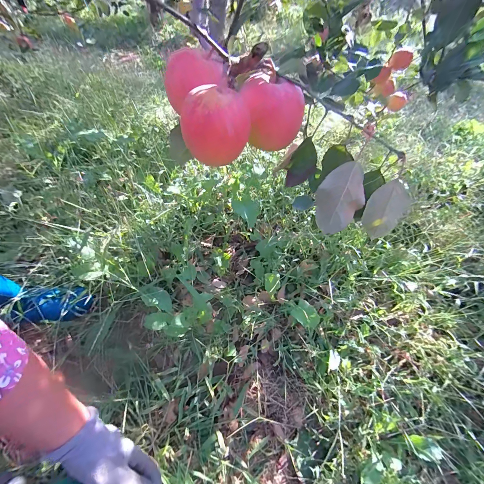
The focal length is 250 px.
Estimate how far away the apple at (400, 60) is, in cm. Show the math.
Endpoints: (388, 59), (413, 59)
Real size ≈ 7.9 cm
Apparent size = 413 − 388 = 25 px
Depth = focal length × real size ÷ apparent size = 250 × 7.9 ÷ 25 = 79.0 cm
